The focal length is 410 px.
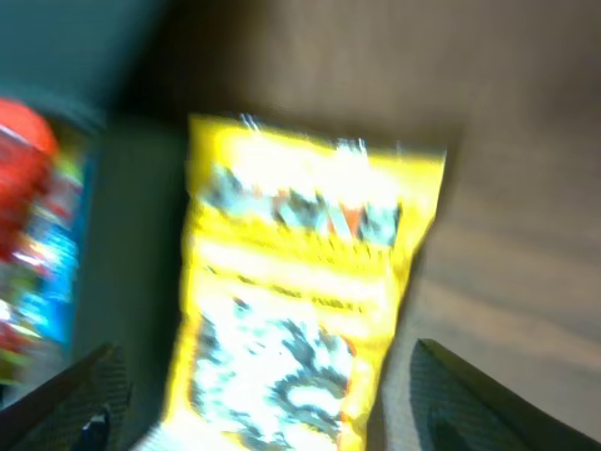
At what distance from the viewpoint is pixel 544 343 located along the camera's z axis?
0.175 metres

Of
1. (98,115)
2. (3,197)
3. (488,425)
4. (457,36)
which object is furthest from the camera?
(3,197)

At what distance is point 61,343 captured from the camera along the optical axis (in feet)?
0.517

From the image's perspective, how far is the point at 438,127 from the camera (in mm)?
177

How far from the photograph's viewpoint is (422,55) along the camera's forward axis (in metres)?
0.176

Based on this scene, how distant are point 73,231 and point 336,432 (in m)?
0.139

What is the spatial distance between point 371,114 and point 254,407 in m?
0.145

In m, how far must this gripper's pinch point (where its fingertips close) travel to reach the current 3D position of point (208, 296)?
0.101

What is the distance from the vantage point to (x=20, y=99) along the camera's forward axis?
14.5 cm

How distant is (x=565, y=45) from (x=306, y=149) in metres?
0.105

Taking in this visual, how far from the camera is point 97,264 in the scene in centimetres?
16.3

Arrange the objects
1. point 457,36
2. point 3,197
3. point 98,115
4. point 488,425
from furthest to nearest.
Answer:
point 3,197 → point 457,36 → point 98,115 → point 488,425

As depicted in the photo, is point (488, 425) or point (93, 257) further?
point (93, 257)

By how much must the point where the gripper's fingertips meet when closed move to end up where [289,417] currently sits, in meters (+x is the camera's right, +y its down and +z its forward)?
(0.004, 0.053, 0.090)

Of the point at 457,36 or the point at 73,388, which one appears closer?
the point at 73,388

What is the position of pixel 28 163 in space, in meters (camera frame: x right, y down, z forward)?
(-0.142, -0.032, 0.198)

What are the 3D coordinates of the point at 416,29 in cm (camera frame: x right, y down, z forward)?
(4.8, -8.3, 17.5)

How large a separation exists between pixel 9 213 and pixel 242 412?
16.0 centimetres

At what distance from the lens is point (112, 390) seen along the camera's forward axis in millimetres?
85

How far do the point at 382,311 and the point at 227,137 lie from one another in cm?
10.4

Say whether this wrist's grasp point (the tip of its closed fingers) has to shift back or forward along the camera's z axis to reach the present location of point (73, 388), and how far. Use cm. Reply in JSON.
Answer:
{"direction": "back", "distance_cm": 2.6}

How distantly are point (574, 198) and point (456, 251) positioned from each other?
0.047m

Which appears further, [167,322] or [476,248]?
[167,322]

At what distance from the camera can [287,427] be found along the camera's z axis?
185 millimetres

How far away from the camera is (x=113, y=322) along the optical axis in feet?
0.587

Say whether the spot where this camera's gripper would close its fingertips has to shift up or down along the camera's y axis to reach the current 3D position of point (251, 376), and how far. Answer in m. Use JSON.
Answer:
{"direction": "down", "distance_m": 0.036}

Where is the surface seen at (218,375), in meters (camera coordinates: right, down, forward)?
(-0.040, 0.073, 0.194)
